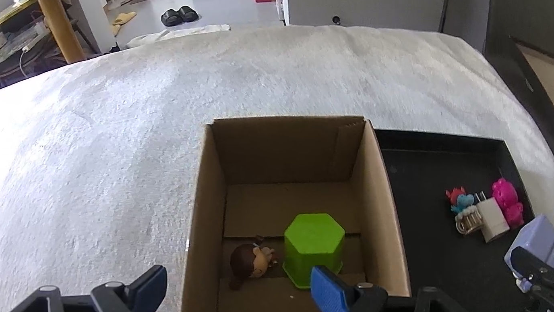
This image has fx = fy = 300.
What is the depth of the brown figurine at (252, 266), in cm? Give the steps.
Actual size ≈ 3.4 cm
Edges: (230, 266), (269, 266)
Apparent size = 269 − 230 = 39 px
Depth = focal length × actual size ÷ apparent size = 300 × 3.4 ÷ 39 = 26.2 cm
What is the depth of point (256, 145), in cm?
28.2
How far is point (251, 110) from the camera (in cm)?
43.3
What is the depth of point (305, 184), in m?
0.319
